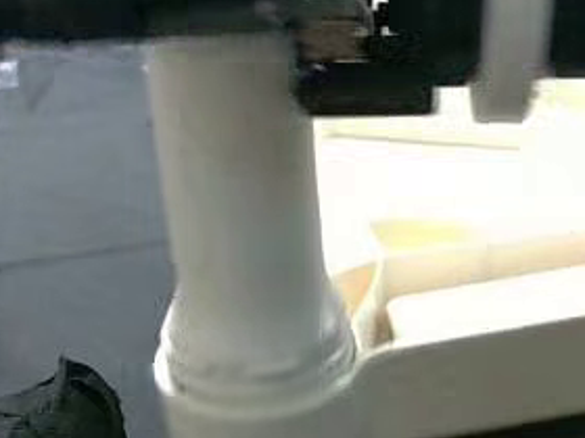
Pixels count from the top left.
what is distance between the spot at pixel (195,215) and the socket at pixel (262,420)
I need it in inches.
approximately 2.1 in

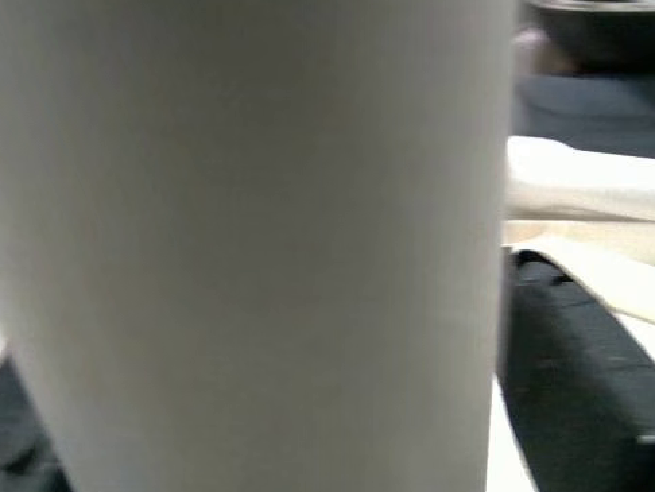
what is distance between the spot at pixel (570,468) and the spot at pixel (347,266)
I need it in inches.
approximately 1.7 in

